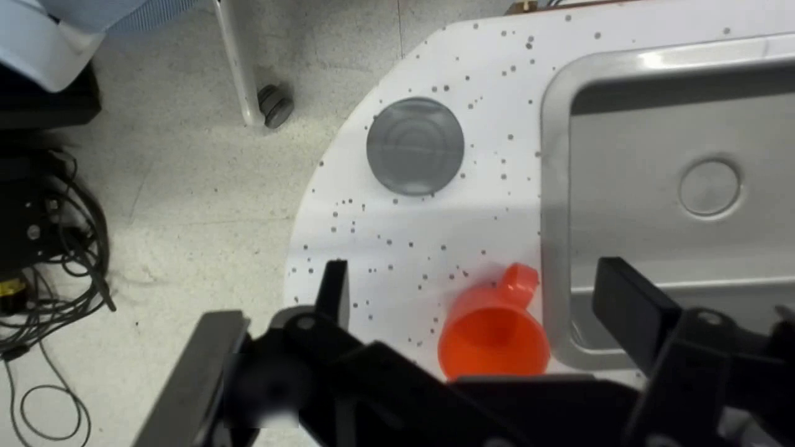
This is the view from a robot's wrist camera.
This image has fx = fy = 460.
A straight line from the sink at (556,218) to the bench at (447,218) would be 6.0 cm long.
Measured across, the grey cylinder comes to 5.4 cm.
